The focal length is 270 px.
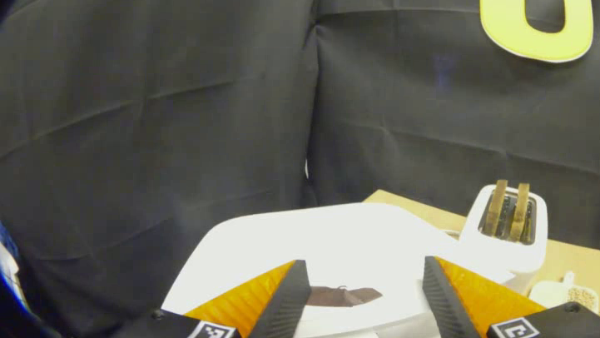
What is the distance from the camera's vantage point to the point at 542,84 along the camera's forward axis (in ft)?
1.184

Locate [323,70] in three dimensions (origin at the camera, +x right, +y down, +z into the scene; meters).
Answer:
(0.066, -0.367, 0.818)

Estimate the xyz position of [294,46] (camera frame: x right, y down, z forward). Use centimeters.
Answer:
(-3.2, -38.7, 67.5)

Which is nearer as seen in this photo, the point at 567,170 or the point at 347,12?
the point at 567,170

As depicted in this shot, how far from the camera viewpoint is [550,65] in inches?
12.96

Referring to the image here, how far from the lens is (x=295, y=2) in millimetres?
616

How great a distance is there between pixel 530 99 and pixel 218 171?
797 millimetres

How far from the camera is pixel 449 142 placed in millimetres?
590

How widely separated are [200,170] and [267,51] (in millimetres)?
391

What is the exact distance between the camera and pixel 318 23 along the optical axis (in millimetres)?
762

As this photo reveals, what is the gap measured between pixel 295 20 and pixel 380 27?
242 mm

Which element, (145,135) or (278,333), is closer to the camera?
(278,333)

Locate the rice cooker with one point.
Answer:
[343,254]

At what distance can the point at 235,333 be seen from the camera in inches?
3.04

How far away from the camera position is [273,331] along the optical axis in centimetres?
9.1

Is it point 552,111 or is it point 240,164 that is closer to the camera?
point 552,111

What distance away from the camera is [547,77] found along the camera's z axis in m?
0.347

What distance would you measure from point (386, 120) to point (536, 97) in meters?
0.417
